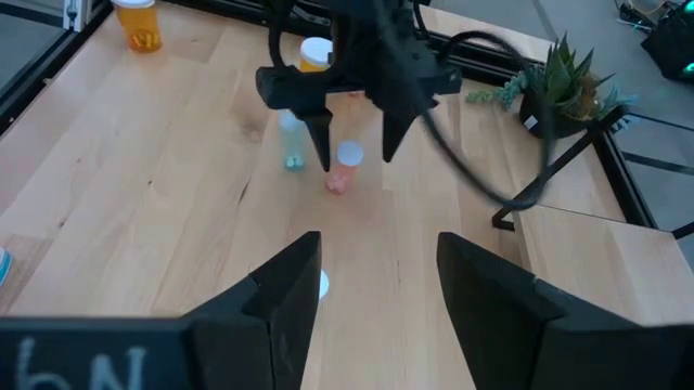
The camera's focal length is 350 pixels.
In camera coordinates, point [169, 119] has a depth of 0.385 metres.
In camera coordinates, point [634, 197] has a depth of 0.460 metres.
In camera coordinates, the small pink-orange bottle at [346, 166] has a depth of 0.331 metres.
In camera coordinates, point [234, 195] has a depth of 0.352 metres.
